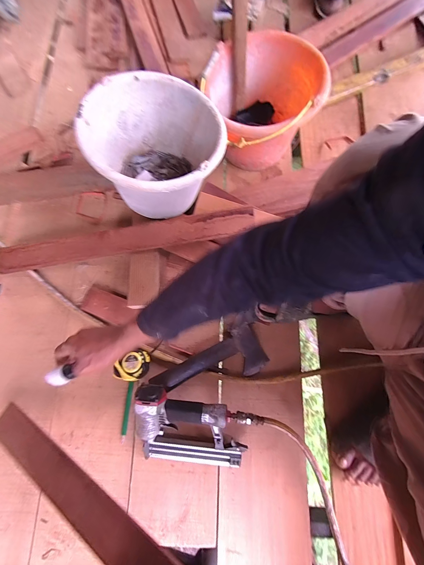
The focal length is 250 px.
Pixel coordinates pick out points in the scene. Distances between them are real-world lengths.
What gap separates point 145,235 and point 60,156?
0.430 m

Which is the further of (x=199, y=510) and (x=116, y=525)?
(x=199, y=510)

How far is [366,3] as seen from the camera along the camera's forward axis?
2.633 ft

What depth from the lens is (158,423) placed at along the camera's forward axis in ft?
1.655

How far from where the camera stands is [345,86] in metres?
0.747

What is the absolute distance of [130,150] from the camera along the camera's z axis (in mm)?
637

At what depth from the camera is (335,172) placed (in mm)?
249

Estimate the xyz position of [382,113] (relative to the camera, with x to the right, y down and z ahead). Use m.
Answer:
(0.530, -0.526, 0.764)

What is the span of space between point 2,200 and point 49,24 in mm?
731

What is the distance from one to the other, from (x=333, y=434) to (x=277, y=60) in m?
0.898

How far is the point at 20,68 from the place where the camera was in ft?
2.730

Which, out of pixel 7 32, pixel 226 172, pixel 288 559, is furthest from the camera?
pixel 7 32

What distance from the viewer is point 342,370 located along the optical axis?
579 mm

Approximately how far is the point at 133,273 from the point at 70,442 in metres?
0.413

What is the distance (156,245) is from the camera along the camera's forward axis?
0.577m

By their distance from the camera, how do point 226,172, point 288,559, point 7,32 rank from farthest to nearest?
point 7,32, point 226,172, point 288,559

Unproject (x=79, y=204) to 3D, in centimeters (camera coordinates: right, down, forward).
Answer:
(-37.8, -22.1, 70.1)

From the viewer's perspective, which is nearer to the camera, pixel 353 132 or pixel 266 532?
pixel 266 532

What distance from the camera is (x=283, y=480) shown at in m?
0.540

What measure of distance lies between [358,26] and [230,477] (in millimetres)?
1360

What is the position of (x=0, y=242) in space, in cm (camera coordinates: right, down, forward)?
(-57.3, -10.8, 66.5)

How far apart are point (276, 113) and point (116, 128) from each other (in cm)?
45.7

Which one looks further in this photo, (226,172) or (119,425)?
(226,172)
